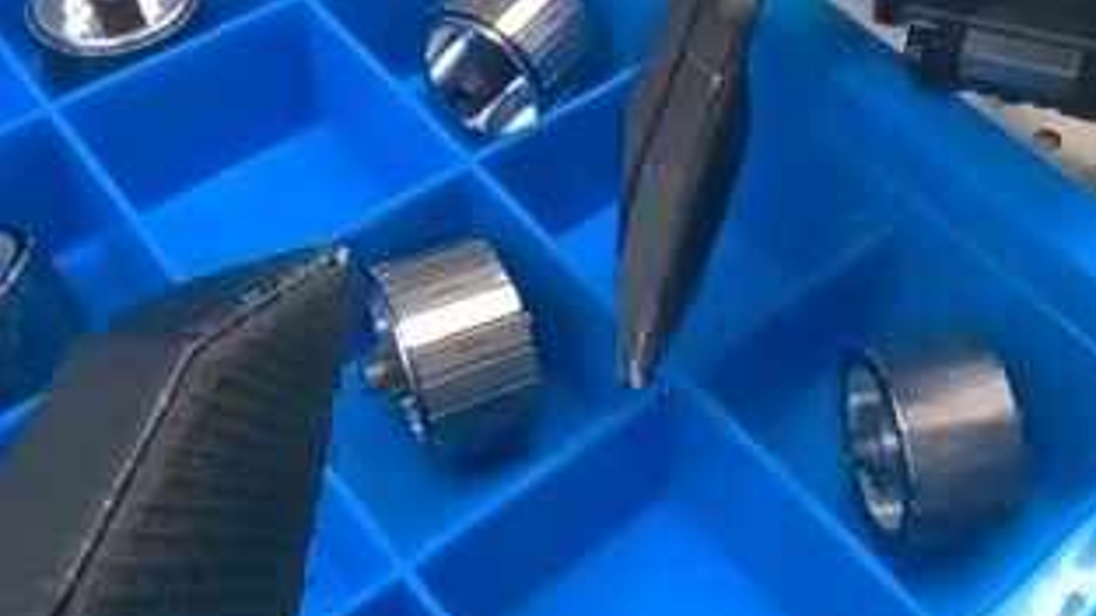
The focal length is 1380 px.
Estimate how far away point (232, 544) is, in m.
0.08
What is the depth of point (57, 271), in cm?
24.2
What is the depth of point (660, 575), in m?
0.22
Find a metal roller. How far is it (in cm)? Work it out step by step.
Position in the image: (453, 348)
Edges: (423, 254), (474, 457)
Size in the image = √((474 − 423)² + (457 − 254)²) = 209 px
Real size ≈ 3.5 cm
Distance from the camera = focal length × real size / size in the image = 1380 × 3.5 / 209 = 23.1 cm
